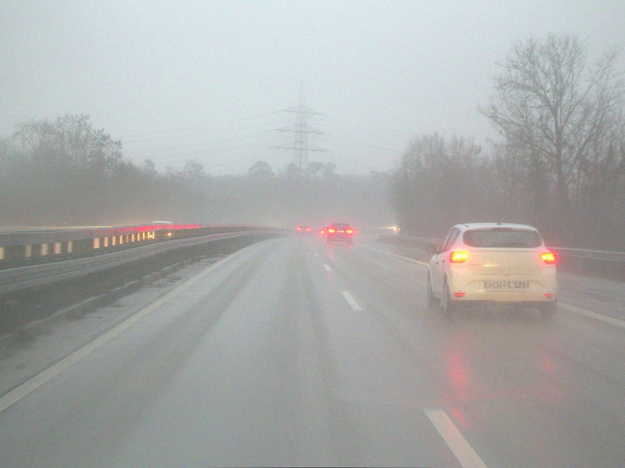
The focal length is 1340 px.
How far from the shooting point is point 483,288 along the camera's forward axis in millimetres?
19361

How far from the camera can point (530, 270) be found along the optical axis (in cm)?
1929

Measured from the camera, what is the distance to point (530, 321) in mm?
19259

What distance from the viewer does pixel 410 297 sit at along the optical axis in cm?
1958

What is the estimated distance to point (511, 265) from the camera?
19.3 m

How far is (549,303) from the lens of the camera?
19349 millimetres

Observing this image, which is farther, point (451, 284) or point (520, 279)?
point (451, 284)

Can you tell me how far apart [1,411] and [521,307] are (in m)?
10.5

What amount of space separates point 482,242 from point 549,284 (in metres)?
1.16

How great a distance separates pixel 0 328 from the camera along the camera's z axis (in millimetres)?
15472

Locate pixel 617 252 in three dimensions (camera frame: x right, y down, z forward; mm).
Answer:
(4355, 266, 19122)

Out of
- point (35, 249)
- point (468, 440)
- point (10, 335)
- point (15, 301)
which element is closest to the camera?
point (468, 440)

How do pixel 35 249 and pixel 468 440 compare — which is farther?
pixel 35 249

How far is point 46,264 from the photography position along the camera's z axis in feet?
73.2

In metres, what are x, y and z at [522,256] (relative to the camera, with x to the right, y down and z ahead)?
(3.03, 0.32, 19.34)

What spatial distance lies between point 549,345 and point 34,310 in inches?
288

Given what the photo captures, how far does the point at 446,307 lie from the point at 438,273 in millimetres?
496

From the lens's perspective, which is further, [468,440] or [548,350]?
[548,350]

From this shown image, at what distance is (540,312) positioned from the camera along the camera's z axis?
1925cm

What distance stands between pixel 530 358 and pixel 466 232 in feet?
6.68

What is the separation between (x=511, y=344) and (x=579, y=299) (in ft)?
3.96

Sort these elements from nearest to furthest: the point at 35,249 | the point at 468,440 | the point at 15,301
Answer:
the point at 468,440, the point at 15,301, the point at 35,249

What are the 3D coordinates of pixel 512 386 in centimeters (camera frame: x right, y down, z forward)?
(289, 219, 1934)
